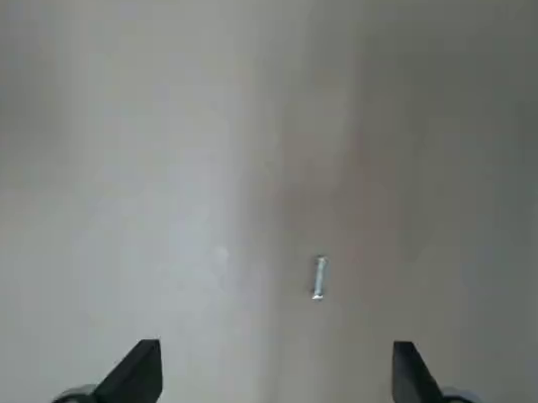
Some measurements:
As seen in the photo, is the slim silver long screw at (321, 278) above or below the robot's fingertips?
above
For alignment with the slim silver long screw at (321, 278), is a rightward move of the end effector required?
yes
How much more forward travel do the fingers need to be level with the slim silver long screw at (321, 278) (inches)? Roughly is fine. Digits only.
6
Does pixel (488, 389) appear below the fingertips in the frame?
yes
